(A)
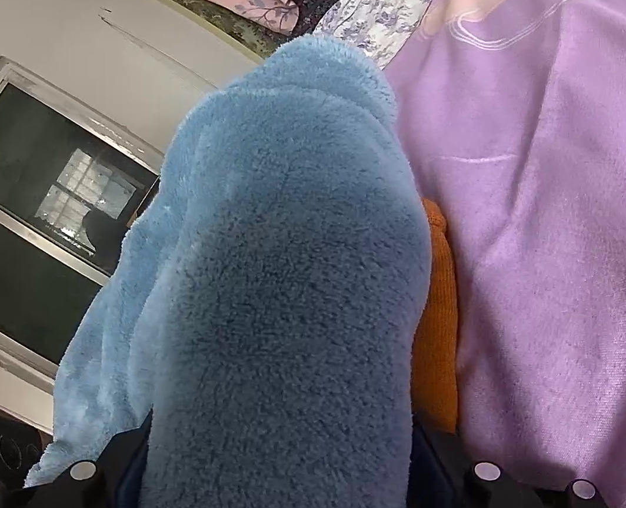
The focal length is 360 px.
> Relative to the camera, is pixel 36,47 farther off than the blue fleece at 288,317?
Yes
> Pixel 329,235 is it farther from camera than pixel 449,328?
No
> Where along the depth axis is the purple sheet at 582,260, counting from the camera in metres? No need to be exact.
Roughly 0.09 m
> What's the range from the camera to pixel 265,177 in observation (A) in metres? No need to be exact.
Roughly 0.10 m
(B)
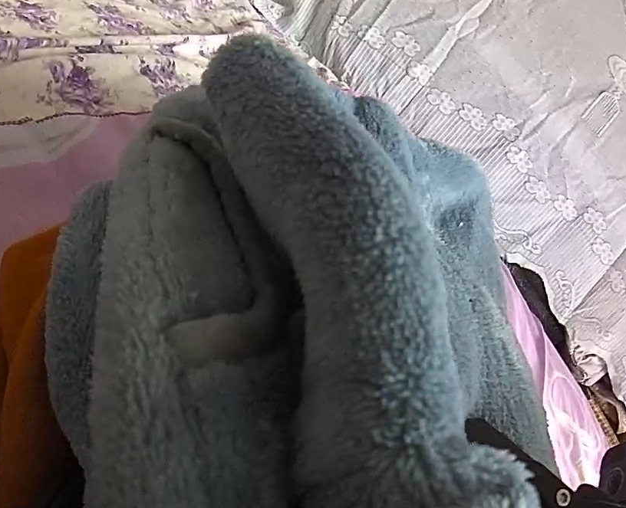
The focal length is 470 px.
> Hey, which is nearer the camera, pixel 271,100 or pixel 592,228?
Pixel 271,100
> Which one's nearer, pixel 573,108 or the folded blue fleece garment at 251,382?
The folded blue fleece garment at 251,382
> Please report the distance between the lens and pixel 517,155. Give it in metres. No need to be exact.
Roughly 0.77 m
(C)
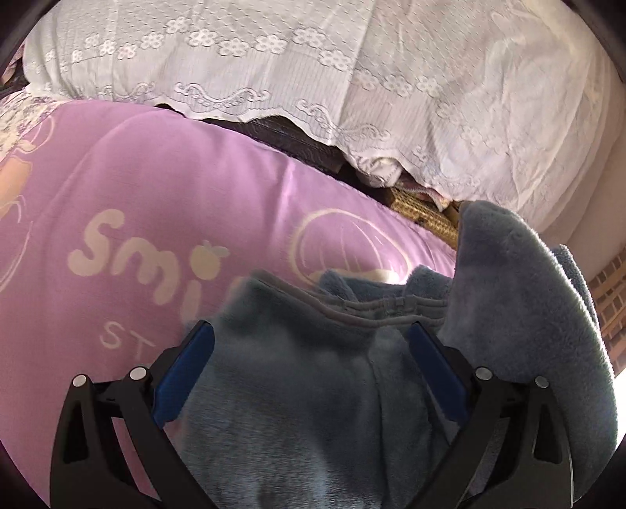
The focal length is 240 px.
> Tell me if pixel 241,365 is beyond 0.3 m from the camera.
No
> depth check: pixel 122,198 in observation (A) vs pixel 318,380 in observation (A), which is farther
Pixel 122,198 in observation (A)
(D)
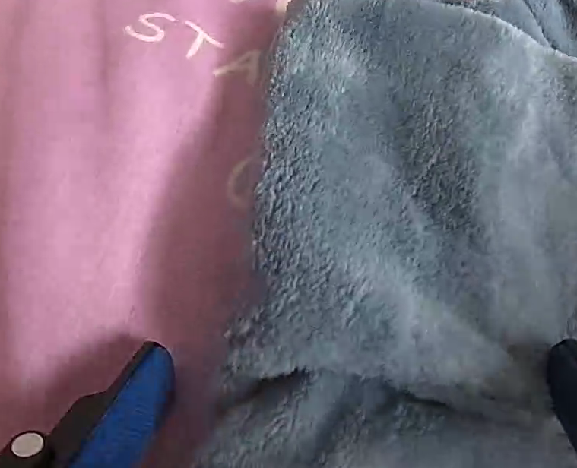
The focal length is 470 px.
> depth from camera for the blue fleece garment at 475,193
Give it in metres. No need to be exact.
Roughly 0.12 m
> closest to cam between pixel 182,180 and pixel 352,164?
Pixel 352,164
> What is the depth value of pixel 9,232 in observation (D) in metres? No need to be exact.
Roughly 0.13 m
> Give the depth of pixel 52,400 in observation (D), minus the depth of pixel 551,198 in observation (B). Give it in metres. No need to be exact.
-0.67 m
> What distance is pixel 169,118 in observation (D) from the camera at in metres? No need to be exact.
Roughly 0.16 m
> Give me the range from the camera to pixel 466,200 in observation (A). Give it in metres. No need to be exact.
Roughly 0.15 m
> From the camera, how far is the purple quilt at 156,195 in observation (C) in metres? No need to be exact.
Roughly 0.20 m
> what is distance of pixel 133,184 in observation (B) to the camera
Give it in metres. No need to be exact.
Roughly 0.08 m
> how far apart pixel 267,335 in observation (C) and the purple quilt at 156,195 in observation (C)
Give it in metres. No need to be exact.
Roughly 0.18 m
